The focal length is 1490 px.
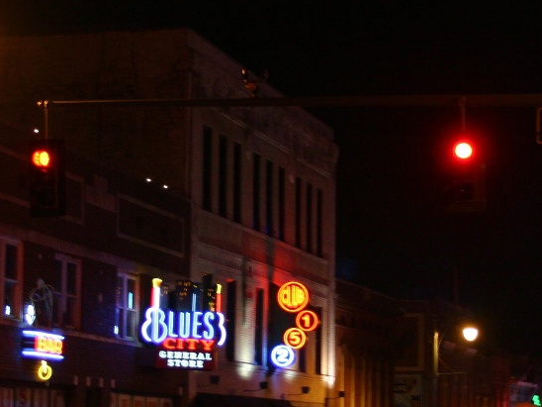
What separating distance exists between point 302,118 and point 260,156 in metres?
4.21

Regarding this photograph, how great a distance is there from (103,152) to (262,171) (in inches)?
264

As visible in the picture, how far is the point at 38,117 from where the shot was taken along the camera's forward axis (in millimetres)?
41778

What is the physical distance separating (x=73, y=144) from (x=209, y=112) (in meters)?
3.91

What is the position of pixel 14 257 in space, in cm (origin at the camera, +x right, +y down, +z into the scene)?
(-551, 117, 3200)

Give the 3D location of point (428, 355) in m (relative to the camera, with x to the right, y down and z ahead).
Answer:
(6.40, 6.13, 59.95)

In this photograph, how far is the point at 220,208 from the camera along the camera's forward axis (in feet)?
142

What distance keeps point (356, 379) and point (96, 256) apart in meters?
21.4

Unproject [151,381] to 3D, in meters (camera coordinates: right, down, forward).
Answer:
(-3.06, 4.57, 38.05)

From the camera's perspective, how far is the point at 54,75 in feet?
136

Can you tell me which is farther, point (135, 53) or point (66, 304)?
point (135, 53)

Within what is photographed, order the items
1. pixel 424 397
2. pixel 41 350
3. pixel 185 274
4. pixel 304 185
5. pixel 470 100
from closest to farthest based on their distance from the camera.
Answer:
pixel 470 100 → pixel 41 350 → pixel 185 274 → pixel 304 185 → pixel 424 397

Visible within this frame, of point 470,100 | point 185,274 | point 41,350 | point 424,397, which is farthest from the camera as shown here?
point 424,397

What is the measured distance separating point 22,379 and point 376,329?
90.1ft

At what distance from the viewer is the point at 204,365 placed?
126 ft

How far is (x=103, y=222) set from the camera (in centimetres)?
3571

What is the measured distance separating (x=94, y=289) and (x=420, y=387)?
28.1 metres

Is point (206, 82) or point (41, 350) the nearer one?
point (41, 350)

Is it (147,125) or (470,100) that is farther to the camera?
(147,125)

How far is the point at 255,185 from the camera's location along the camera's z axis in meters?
46.2

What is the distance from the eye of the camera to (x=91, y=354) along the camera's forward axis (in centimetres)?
3491

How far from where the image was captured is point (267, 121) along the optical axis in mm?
46804

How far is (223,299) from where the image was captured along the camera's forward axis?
4279 centimetres
